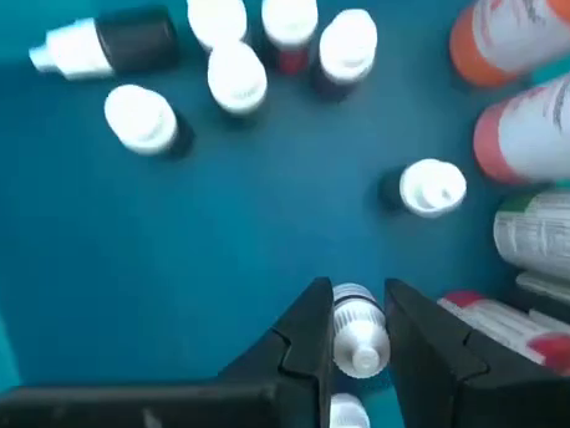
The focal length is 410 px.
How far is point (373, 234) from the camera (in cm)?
17.1
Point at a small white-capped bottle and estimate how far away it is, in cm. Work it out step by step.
Position in the image: (235, 70)
Edges: (208, 78), (265, 78)
Size in the image = 265 − 208 = 57 px
True size ≈ 1.7 cm
Distance from the camera = focal length × true size / size in the image = 410 × 1.7 / 57 = 12.2 cm
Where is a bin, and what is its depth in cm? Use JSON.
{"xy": [116, 263], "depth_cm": 16.0}
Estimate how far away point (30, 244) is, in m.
0.155
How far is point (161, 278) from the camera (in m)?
0.162
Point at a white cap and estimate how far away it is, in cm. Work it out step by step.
Position in the image: (138, 111)
Edges: (118, 86), (163, 149)
Size in the image = √((163 − 118)² + (149 − 86)²) = 77 px
True size ≈ 2.3 cm
Distance from the camera = focal length × true size / size in the image = 410 × 2.3 / 77 = 12.2 cm
